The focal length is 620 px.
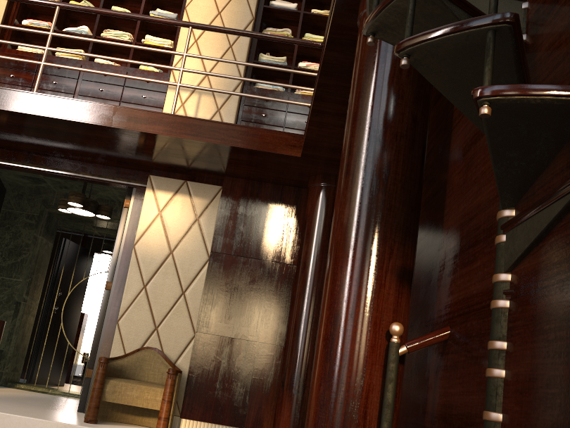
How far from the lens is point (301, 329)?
4204 millimetres

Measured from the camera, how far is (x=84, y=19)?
221 inches

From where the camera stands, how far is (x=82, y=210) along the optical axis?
5.64 metres

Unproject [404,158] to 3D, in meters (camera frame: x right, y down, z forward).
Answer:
(0.42, -0.19, 2.20)

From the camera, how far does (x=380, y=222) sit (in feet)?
6.97

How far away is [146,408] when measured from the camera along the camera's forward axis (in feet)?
14.3

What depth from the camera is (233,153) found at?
4.34 m

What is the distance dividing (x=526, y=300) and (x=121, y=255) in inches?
154

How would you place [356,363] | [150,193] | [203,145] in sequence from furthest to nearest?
1. [150,193]
2. [203,145]
3. [356,363]

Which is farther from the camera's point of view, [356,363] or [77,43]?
[77,43]

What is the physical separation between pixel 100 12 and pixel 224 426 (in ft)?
10.1

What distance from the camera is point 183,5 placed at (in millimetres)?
5464

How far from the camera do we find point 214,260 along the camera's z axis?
466 centimetres

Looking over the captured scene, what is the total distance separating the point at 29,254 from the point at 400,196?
16.8 feet

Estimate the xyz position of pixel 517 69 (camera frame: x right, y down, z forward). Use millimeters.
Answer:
(521, -324, 1431)

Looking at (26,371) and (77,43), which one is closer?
(77,43)

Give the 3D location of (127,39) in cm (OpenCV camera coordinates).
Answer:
(-137, -151, 539)

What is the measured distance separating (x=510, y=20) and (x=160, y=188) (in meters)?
3.85

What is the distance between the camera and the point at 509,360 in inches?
58.0

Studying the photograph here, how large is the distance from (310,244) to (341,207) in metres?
2.17

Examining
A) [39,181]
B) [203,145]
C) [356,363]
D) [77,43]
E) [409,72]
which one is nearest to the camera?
[356,363]

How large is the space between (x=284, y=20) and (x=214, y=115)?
125 cm

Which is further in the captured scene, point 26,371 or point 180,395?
point 26,371
